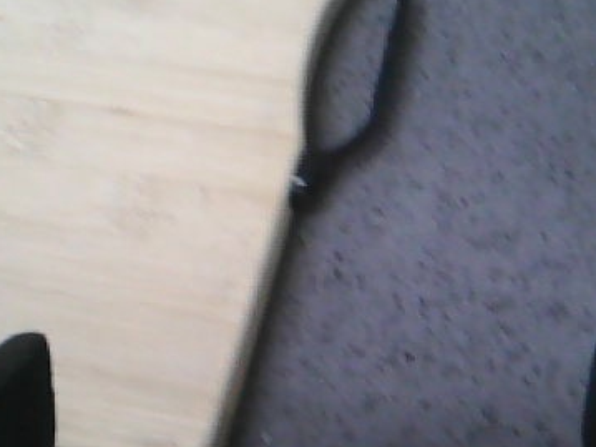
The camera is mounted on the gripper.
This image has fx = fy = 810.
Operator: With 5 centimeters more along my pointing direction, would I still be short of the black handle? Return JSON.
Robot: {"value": true}
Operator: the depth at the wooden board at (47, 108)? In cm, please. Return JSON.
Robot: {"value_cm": 25.5}
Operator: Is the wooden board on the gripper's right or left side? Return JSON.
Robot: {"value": "left"}
